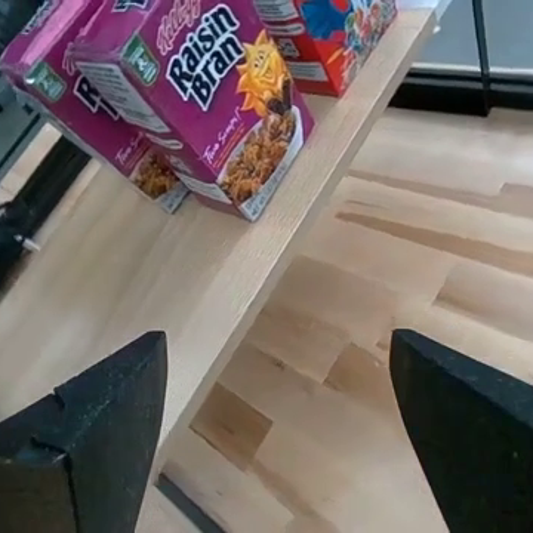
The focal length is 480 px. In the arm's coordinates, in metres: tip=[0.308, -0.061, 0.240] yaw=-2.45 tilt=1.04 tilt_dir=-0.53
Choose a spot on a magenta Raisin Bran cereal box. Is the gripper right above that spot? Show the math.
Magenta Raisin Bran cereal box: pixel (178, 58)
Spot straight below the gripper: (463, 493)
Gap right in the picture ~ -0.042 m
Gap up in the picture ~ 0.142 m
Picture right, in the arm's axes = (cos(yaw), sin(yaw)) = (cos(-2.45), sin(-2.45)) = (-0.770, -0.638)
Picture up, in the arm's axes = (-sin(yaw), cos(yaw)) = (0.638, -0.770)
Move = gap right * picture right + gap up * picture up = -0.042 * (-0.770, -0.638) + 0.142 * (0.638, -0.770) = (0.123, -0.083) m
Goal = tip + move = (0.308, -0.061) + (0.123, -0.083) = (0.431, -0.144) m
Length of the move = sqrt(0.123**2 + (-0.083)**2) = 0.148 m
Lined up (within 0.02 m)? 0.148 >= 0.02, so no
